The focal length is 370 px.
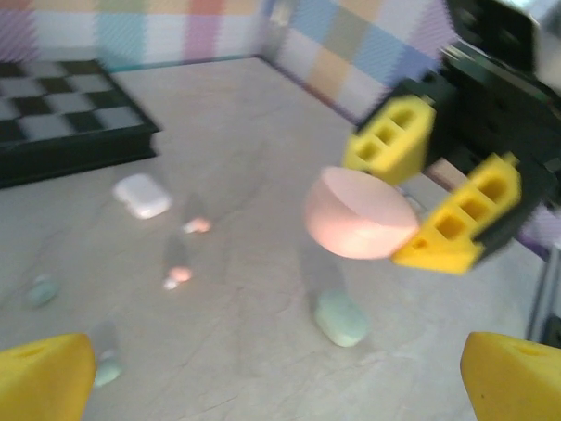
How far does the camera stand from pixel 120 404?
26.3 cm

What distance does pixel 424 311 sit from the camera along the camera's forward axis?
1.438 ft

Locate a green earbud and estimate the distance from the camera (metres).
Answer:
(44, 289), 0.292 metres

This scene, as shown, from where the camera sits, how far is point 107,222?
0.376 meters

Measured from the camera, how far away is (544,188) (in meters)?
0.144

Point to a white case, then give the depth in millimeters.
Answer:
[143, 195], 392 millimeters

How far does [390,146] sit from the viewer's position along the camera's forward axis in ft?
0.602

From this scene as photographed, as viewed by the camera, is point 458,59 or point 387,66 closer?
point 458,59

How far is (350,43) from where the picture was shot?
2.564ft

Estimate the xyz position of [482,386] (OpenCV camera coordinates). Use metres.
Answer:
(0.048, 0.042, 0.086)

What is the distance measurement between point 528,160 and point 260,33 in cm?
81.8

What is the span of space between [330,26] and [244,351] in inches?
28.39

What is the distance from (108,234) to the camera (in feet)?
1.199

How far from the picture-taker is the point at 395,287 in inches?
17.84

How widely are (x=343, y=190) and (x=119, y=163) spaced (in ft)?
1.212

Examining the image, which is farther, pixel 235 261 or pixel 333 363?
pixel 235 261

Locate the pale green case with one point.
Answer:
[340,319]

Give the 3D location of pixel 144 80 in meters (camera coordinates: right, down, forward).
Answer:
(-0.228, -0.218, 0.606)

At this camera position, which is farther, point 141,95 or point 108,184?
point 141,95

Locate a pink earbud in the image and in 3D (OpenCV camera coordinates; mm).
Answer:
(197,224), at (-92, 16, 400)

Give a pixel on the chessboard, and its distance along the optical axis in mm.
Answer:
(57, 122), 397 mm
